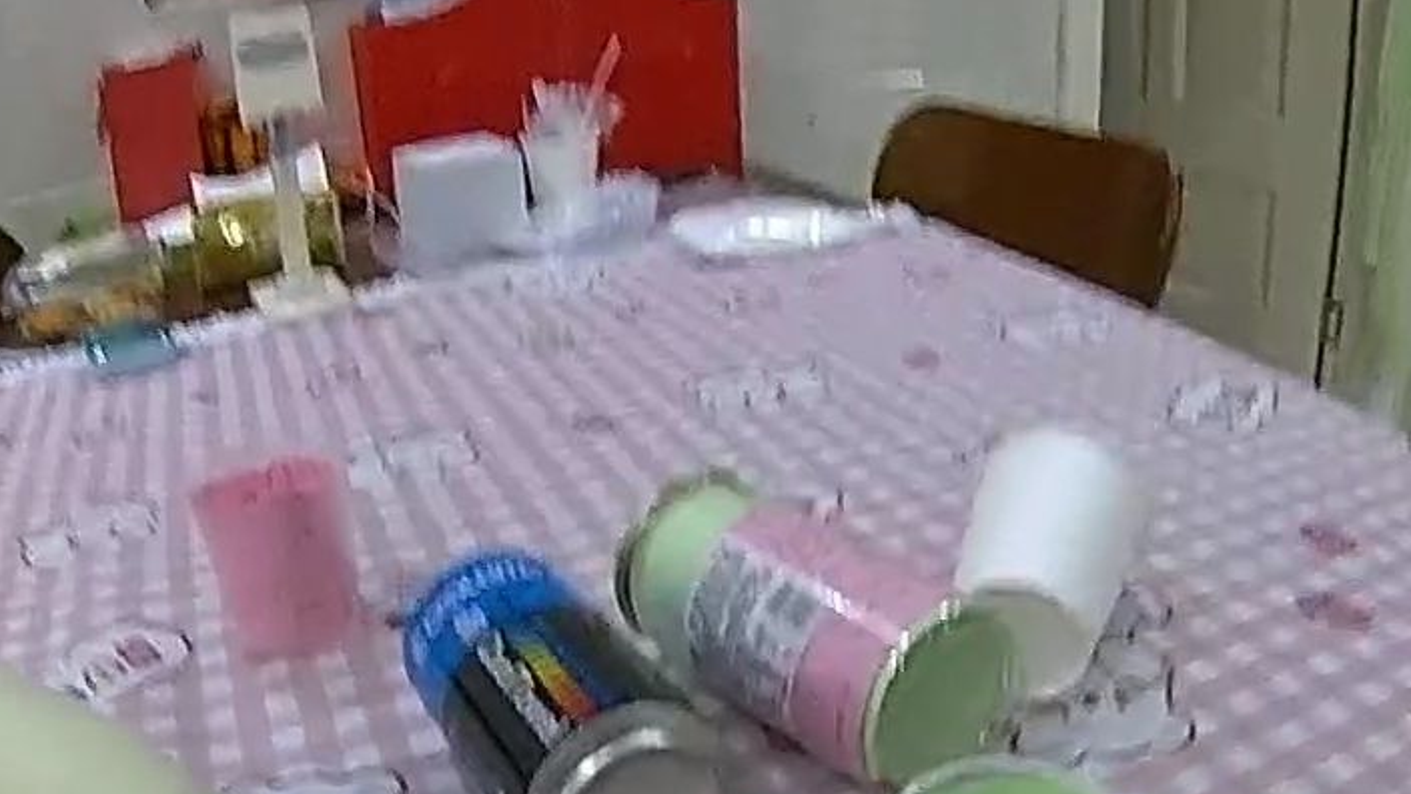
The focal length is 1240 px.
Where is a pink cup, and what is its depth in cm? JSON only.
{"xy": [277, 550], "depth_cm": 43.6}
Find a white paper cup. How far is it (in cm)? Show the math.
Location: (1045, 556)
Endpoints: (962, 536), (1125, 585)
Size in the image = sqrt((1125 - 962)^2 + (585 - 536)^2) = 170 px
Physical size: about 6.1 cm
Depth = focal length * physical size / size in the image = 1240 * 6.1 / 170 = 44.5 cm
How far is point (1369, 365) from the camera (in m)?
2.396
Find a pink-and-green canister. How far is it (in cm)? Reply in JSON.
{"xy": [824, 646], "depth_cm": 36.6}
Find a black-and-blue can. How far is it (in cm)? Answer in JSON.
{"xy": [564, 716], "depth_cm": 32.0}
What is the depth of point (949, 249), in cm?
99.0
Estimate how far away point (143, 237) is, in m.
0.959
